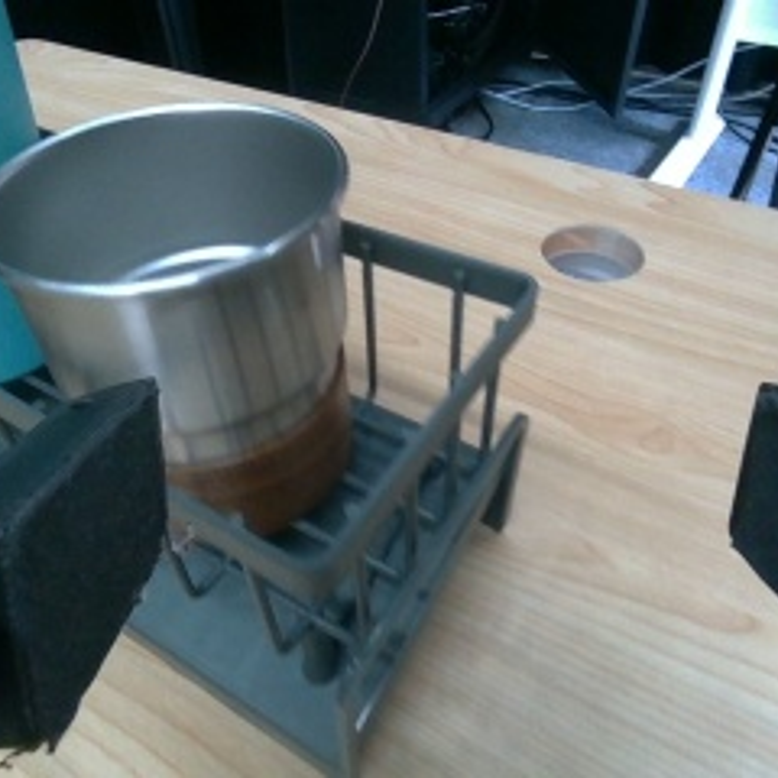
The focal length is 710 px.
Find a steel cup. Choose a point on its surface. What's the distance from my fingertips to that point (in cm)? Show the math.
Where the fingertips would meet: pixel (434, 429), depth ≈ 11.2 cm
Steel cup: pixel (179, 293), depth ≈ 12.4 cm
Ahead = object depth − fingertip depth = 12.4 − 11.2 = 1.2 cm
Right of the fingertips ≈ -4.4 cm
Down from the fingertips ≈ -2.3 cm
Distance = √(ahead² + right² + down²) = √(1.2² + (-4.4)² + (-2.3)²) = 5.1 cm
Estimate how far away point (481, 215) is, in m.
0.38
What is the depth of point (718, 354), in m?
0.29
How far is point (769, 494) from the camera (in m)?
0.08
